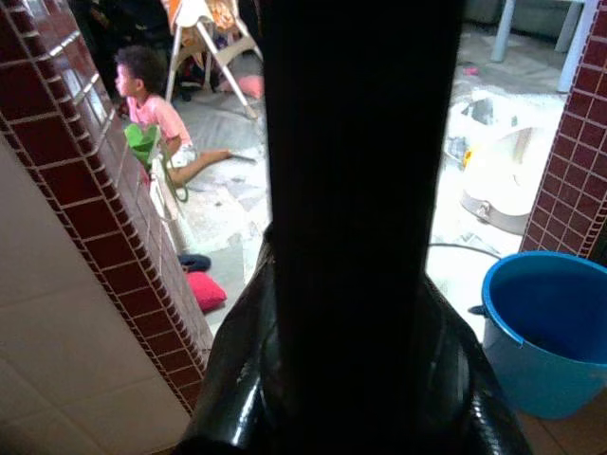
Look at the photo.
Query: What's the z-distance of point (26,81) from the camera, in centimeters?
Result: Close to 37.9 centimeters.
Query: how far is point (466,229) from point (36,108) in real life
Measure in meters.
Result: I'd say 1.195 meters.
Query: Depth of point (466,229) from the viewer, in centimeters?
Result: The depth is 126.6 centimeters.
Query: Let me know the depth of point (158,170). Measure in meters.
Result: About 1.060 meters from the camera.
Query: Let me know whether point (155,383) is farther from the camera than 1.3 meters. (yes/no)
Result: No
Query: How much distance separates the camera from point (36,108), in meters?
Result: Roughly 0.393 meters.
